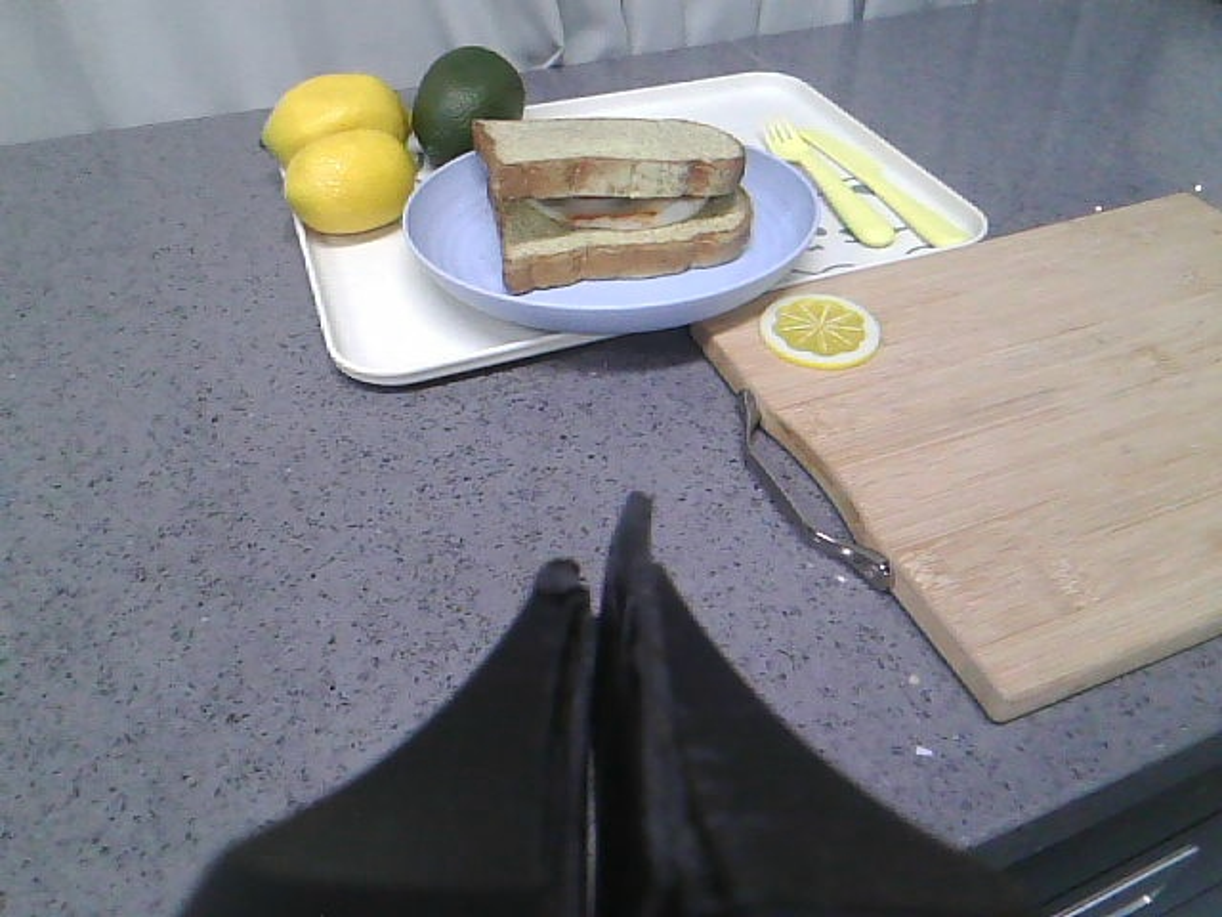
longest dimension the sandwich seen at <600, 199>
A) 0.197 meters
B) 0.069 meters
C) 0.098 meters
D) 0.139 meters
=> D
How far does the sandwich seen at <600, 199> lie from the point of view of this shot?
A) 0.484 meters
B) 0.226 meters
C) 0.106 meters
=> A
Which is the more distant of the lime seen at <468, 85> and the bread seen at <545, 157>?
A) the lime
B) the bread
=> A
